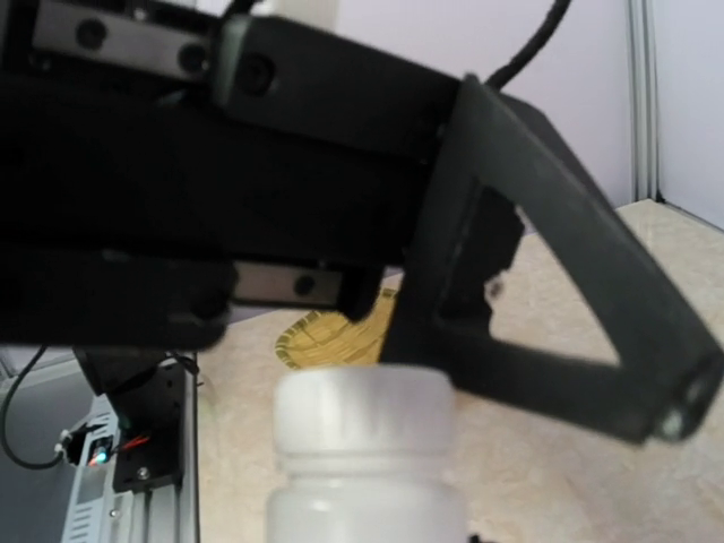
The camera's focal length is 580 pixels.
Depth of the white cap seen at column 380, row 410 from the viewer in millimeters?
80mm.
Find the true width of the white cap seen at column 380, row 410. (in millimeters)
12mm.
What is the depth value of the white bottle seen at column 365, row 432 in millimeters?
78mm.
